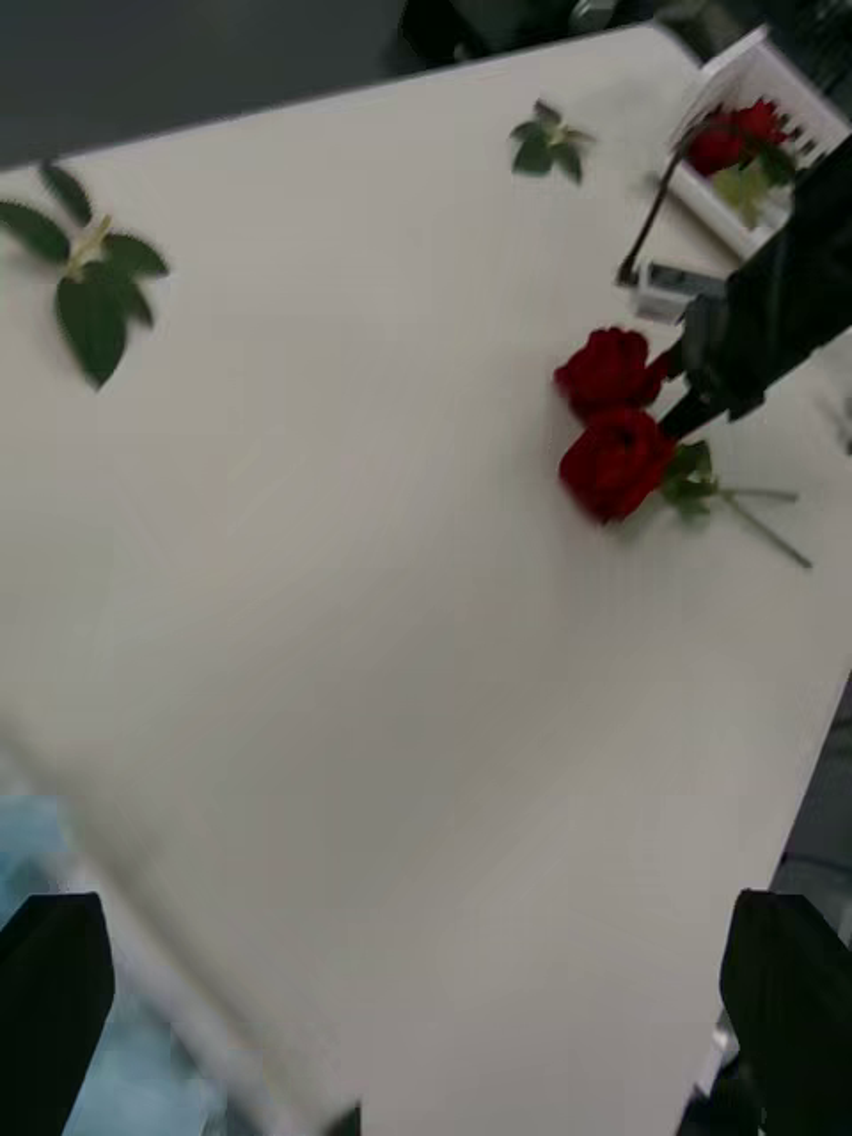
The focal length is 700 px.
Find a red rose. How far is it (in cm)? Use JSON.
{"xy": [616, 464], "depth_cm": 51.7}
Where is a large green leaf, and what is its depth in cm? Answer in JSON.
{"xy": [61, 183], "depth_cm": 47.7}
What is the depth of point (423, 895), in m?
0.390
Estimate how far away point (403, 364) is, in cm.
55.3
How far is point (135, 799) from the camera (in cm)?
34.9
